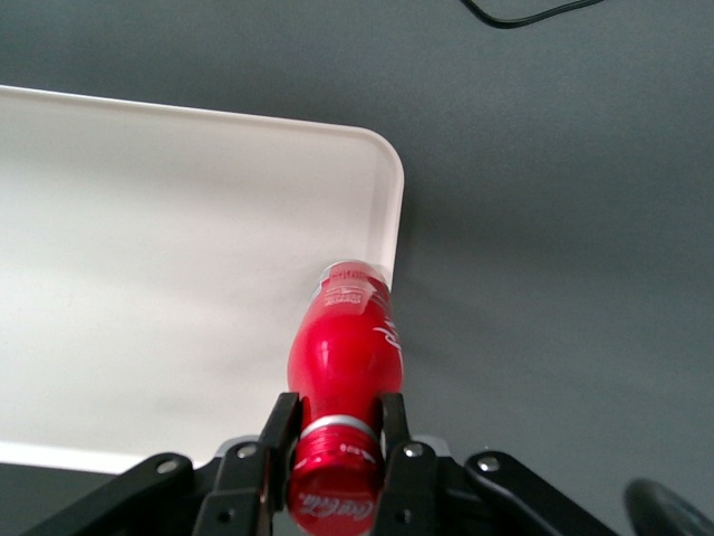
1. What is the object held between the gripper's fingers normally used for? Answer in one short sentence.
It is normally used for holding a drink.
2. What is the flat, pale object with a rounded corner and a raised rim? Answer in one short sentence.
It is a white tray.
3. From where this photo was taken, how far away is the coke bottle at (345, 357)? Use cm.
15.6
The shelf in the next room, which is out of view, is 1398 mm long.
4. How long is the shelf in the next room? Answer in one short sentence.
The shelf is 1398 mm long.
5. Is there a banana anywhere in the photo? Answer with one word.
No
